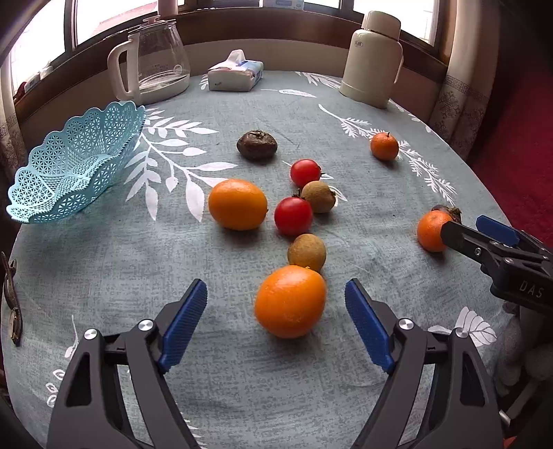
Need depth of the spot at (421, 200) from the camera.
The picture puts the spot at (421, 200) at a depth of 0.203 m.
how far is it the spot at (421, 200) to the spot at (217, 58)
Taking depth into account, the spot at (421, 200) and the spot at (217, 58) are 0.645 m apart.
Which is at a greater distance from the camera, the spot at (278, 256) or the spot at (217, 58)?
Given the spot at (278, 256) and the spot at (217, 58), the farther one from the lens is the spot at (217, 58).
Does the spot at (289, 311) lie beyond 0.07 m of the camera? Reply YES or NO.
YES
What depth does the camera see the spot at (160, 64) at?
The spot at (160, 64) appears at a camera distance of 0.305 m.
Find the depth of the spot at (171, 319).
In this image, the depth of the spot at (171, 319) is roughly 0.075 m.
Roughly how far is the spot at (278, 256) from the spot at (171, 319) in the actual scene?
The direct distance between the spot at (278, 256) and the spot at (171, 319) works out to 0.088 m.
